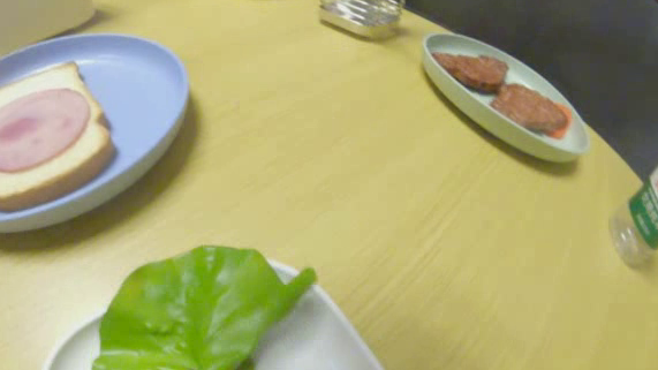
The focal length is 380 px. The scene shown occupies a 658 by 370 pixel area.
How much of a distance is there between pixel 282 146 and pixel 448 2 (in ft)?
1.841

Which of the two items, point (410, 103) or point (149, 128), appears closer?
point (149, 128)

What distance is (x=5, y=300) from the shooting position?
13.4 cm

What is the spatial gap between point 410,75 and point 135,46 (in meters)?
0.261

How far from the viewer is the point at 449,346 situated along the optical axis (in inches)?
7.27

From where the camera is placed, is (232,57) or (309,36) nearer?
(232,57)

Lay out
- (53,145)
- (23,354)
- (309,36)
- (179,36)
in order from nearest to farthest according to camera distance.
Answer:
(23,354), (53,145), (179,36), (309,36)

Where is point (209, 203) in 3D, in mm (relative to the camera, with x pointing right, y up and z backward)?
(-68, -12, -209)

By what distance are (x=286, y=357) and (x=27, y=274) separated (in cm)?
14.7

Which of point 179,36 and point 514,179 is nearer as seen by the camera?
point 514,179

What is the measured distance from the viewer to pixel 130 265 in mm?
170

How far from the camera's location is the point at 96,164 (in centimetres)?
18.9

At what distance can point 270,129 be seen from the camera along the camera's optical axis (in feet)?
0.862

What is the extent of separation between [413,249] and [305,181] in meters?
0.081

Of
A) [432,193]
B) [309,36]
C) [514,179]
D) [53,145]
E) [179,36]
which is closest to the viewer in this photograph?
[53,145]

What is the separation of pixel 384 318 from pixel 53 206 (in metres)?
0.182

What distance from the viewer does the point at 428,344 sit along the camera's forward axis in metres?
0.183

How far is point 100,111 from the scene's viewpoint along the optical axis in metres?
0.210

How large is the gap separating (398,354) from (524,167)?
0.776 ft

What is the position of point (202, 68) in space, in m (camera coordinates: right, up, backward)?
(-0.102, 0.119, -0.302)

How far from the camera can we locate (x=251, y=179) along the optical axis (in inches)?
8.98

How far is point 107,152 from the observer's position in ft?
0.644

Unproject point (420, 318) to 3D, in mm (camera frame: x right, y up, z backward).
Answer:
(54, -79, -192)
